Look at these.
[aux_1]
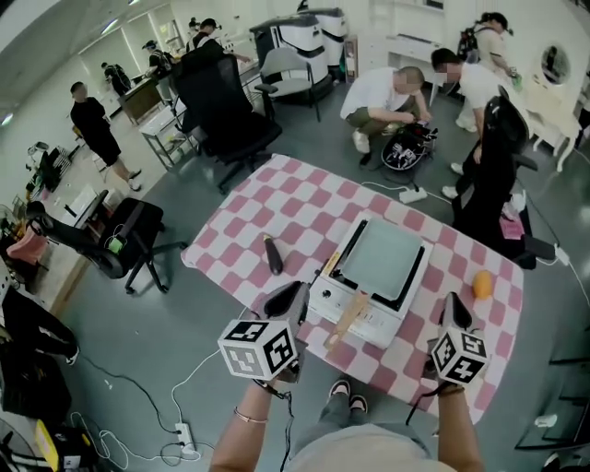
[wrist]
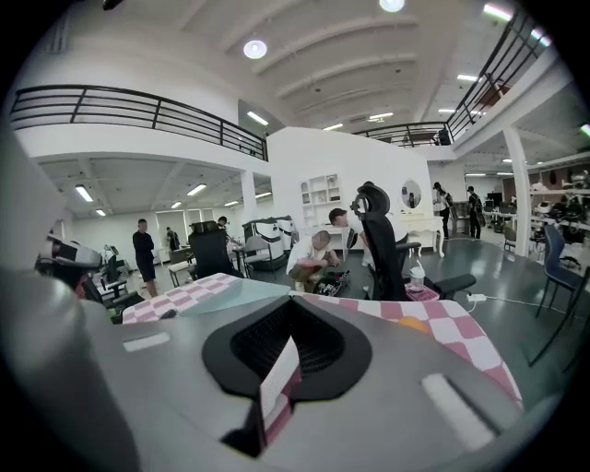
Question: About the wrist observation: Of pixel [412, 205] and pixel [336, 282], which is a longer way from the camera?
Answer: pixel [412, 205]

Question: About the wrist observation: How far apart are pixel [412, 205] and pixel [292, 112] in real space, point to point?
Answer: 6.94 m

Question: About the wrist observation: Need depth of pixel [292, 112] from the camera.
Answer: 5.77 m

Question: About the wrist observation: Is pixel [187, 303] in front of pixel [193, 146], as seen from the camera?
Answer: yes

